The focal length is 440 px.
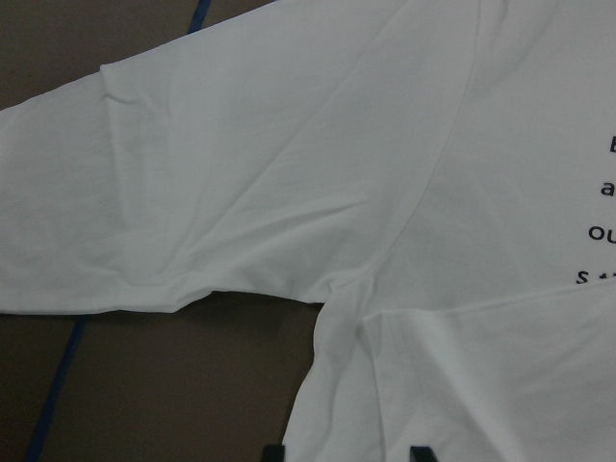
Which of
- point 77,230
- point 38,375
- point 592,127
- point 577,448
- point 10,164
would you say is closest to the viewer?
point 577,448

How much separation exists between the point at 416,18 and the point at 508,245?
0.149 metres

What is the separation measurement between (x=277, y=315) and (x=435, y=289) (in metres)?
0.085

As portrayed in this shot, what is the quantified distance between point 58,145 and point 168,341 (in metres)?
0.177

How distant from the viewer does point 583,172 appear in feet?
0.714

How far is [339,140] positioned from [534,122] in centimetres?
10.4

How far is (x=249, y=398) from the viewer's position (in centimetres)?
23.4

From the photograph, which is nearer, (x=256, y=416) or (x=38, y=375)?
(x=256, y=416)

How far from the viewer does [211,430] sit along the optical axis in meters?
0.235

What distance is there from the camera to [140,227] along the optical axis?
0.285m

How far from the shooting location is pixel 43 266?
0.298 m

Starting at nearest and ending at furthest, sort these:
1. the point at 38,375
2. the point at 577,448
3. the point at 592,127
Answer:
the point at 577,448, the point at 592,127, the point at 38,375

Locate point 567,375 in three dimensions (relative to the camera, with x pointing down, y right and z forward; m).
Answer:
(0.064, 0.114, 0.195)

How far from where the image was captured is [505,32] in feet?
0.821

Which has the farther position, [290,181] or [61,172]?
[61,172]

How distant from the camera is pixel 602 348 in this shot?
0.195m

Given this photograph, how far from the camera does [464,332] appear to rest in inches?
8.36

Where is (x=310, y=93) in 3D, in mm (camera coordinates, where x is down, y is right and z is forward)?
(-84, 1, 276)

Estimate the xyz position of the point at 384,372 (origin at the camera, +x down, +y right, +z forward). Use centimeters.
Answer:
(7.0, 3.7, 21.7)

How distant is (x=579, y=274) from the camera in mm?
206

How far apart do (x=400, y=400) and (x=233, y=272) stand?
113 millimetres

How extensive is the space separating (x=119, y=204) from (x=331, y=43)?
0.568 ft

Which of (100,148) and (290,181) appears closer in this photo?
(290,181)
